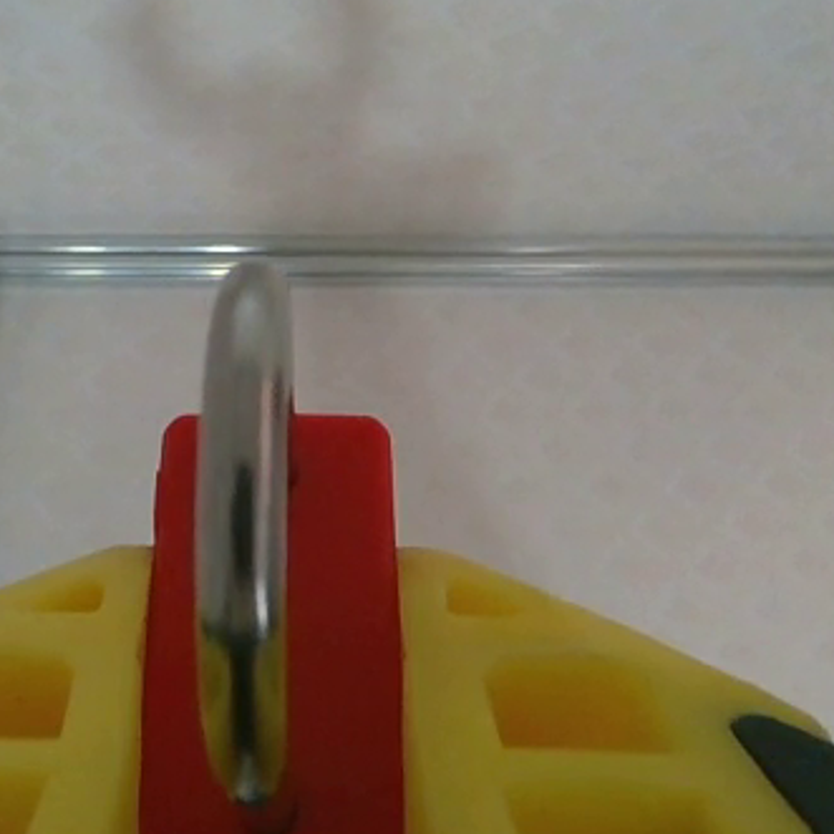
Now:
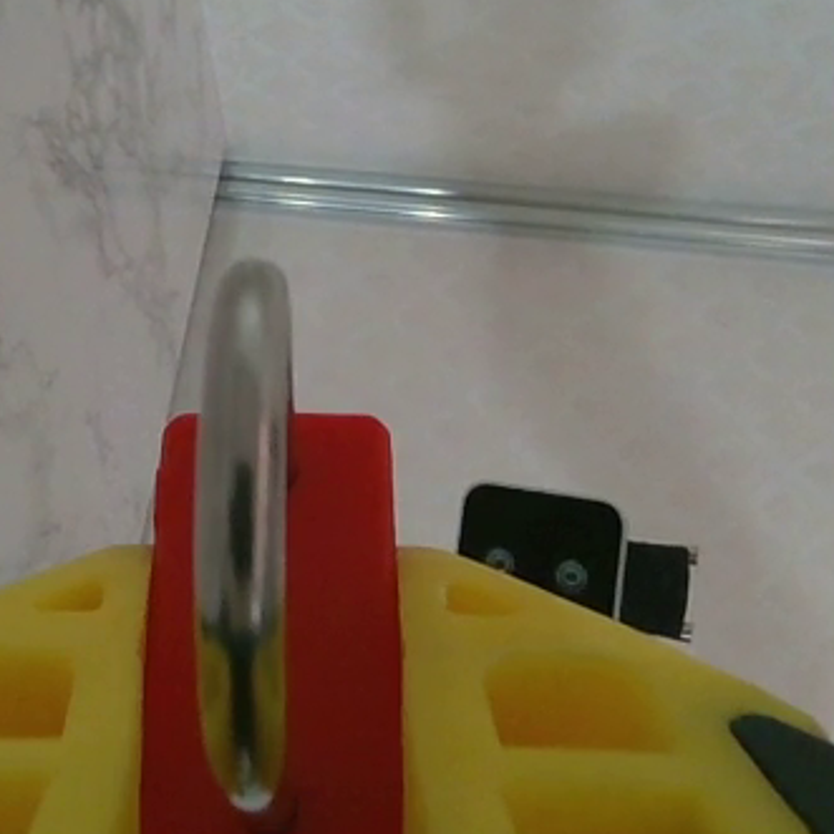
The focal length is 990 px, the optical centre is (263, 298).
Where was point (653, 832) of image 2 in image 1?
on the gripper
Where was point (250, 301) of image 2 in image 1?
moved
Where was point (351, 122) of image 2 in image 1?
[110, 183]
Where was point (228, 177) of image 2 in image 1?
out of view
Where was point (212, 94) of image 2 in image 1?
out of view
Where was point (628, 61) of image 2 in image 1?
[375, 102]
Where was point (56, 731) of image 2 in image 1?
on the gripper
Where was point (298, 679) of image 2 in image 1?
on the gripper
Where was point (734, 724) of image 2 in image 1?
on the gripper
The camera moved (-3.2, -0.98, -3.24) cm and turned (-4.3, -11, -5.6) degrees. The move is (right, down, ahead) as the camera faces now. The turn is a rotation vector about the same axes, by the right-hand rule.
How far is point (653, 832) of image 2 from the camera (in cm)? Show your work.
Same point in image 1: it moves with the camera, so can't triangulate
Depth by eye ≈ 6.1 cm
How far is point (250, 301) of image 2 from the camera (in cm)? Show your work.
Same point in image 1: it moved, so can't triangulate
Depth by eye ≈ 7.3 cm
